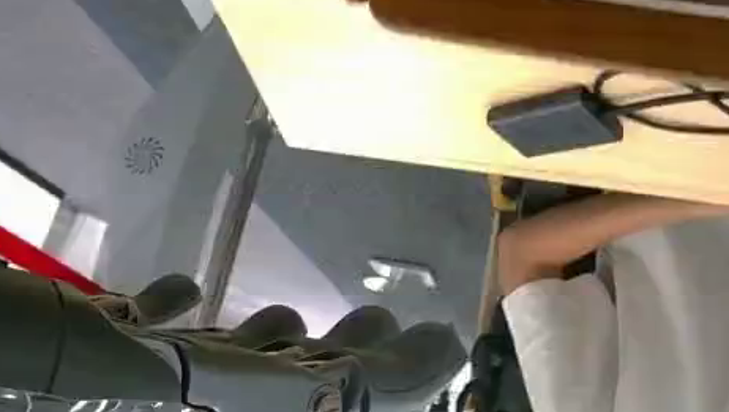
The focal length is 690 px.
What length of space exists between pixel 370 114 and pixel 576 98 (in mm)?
154

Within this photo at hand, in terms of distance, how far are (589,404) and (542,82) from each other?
49.7 cm

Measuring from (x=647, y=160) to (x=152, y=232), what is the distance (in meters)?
1.071

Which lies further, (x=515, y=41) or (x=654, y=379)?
(x=654, y=379)

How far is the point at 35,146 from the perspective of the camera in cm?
302.3

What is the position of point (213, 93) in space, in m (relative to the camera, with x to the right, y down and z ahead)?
(-0.339, -0.250, 1.487)

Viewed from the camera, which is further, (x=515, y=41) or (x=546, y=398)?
(x=546, y=398)

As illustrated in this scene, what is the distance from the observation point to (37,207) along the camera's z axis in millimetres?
3621

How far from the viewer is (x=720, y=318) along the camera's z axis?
2.719 ft

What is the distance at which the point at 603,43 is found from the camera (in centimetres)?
17.2

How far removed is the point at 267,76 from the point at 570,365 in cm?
52.9

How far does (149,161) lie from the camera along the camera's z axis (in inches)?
56.09

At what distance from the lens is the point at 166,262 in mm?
1379

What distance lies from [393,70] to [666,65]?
0.975 feet

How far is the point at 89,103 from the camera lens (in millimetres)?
2437

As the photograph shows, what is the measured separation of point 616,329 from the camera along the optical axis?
84.6cm

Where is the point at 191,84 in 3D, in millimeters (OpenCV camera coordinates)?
(-391, -273, 1489)

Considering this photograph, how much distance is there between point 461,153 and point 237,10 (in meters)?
0.219

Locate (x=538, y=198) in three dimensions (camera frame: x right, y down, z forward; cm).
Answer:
(21.6, -1.2, 90.2)

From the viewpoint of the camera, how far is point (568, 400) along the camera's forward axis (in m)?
0.822
